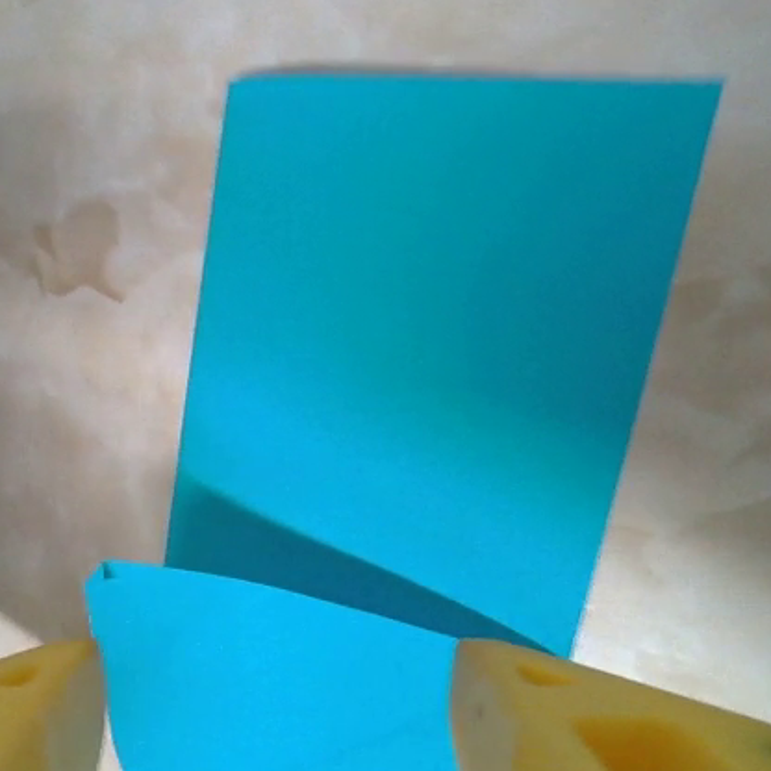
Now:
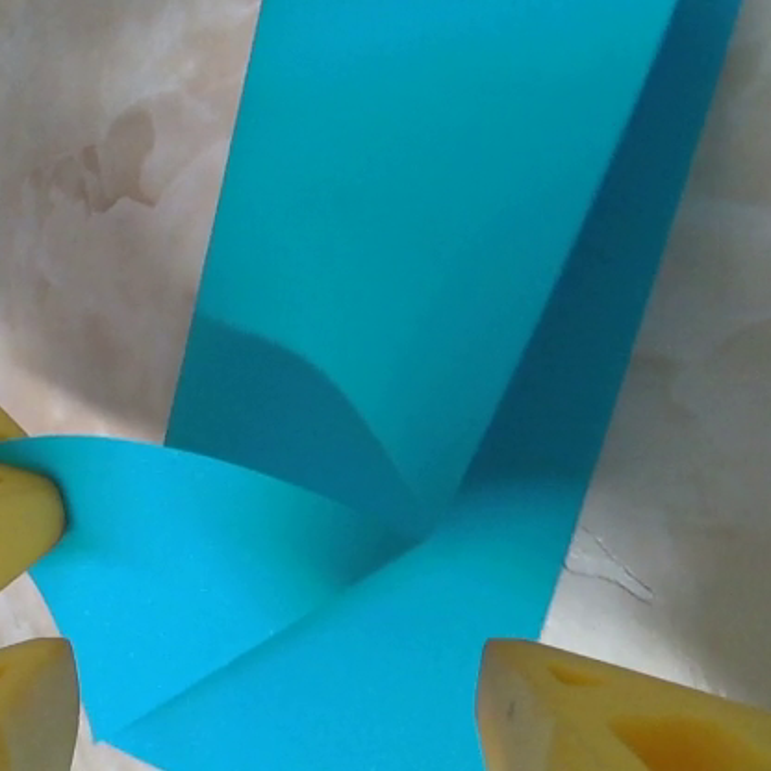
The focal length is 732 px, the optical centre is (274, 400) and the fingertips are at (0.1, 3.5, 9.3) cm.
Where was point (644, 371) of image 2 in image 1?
[619, 537]
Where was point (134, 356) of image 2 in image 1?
[103, 446]
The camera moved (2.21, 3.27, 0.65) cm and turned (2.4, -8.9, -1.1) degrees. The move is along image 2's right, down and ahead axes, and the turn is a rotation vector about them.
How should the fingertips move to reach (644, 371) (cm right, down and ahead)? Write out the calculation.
Same point in image 1: (619, 537)
Lens distortion: small
Without the rotation = (619, 537) rotated by (-2.4, 8.9, 1.1) degrees = (771, 592)
Disparity in y = 592 - 371 = 221 px
Pixels from centre = 592 - 400 = 192 px
Depth = (focal length × move down - pixels from centre × move ahead) / disparity = (732 × 3.27 - 192 × 0.65) / 221 = (2393.64 - 124.8) / 221 = 2268.84 / 221 = 10.3 cm
Right of the camera = (x - centre x) × depth / focal length = (644 - 274) × 10.3 / 732 = 5.2 cm
Down from the camera = (y - centre y) × depth / focal length = (371 - 400) × 10.3 / 732 = -0.4 cm
Offset = (right, down, depth) - fingertips = (5.2, -0.4, 10.3) - (0.1, 3.5, 9.3) = (5.1, -3.9, 1.0) cm
Between the fingers? no
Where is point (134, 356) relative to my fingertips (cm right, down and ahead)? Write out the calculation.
Same point in image 1: (103, 446)
Lens distortion: small
Without the rotation = (103, 446) rotated by (-2.4, 8.9, 1.1) degrees = (218, 473)
Disparity in y = 473 - 356 = 117 px
Pixels from centre = 473 - 400 = 73 px
Depth = (focal length × move down - pixels from centre × move ahead) / disparity = (732 × 3.27 - 73 × 0.65) / 117 = (2393.64 - 47.45) / 117 = 2346.19 / 117 = 20.1 cm
Right of the camera = (x - centre x) × depth / focal length = (134 - 274) × 20.1 / 732 = -3.8 cm
Down from the camera = (y - centre y) × depth / focal length = (356 - 400) × 20.1 / 732 = -1.2 cm
Offset = (right, down, depth) - fingertips = (-3.8, -1.2, 20.1) - (0.1, 3.5, 9.3) = (-3.9, -4.7, 10.8) cm
Between the fingers? no
